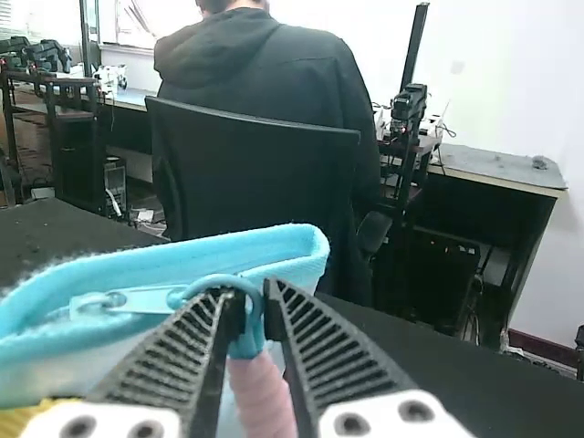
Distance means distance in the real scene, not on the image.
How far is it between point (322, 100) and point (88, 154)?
70.35 inches

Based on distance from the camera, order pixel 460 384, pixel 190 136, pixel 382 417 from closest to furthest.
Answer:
pixel 382 417, pixel 460 384, pixel 190 136

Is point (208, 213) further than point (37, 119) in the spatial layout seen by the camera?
No

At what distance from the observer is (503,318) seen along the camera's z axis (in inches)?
63.58

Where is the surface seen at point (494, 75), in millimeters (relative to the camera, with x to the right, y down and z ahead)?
(809, -544, 1620)

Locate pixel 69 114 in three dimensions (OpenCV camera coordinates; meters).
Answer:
(-1.094, -0.506, 2.099)

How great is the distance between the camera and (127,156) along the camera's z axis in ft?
8.51

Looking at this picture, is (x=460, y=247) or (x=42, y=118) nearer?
(x=460, y=247)

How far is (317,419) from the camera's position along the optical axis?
78mm

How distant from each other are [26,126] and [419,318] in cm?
221.7

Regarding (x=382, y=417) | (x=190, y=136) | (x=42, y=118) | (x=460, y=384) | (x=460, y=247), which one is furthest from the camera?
(x=42, y=118)

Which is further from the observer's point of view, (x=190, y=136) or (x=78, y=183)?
(x=78, y=183)

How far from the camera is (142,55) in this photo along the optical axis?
252.5 cm

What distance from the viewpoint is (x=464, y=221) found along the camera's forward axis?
5.227 ft

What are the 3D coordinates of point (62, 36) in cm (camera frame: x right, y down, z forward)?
(-134.6, -107.4, 249.2)

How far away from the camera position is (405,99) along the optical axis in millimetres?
1223

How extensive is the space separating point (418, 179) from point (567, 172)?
0.52m

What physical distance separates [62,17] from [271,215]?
240.7cm

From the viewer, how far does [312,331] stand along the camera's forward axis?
102 millimetres

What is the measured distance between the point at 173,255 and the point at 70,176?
2317mm

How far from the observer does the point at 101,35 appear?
8.586 ft

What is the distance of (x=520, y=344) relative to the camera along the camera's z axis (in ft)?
5.19

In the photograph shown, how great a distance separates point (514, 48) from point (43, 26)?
2461 millimetres
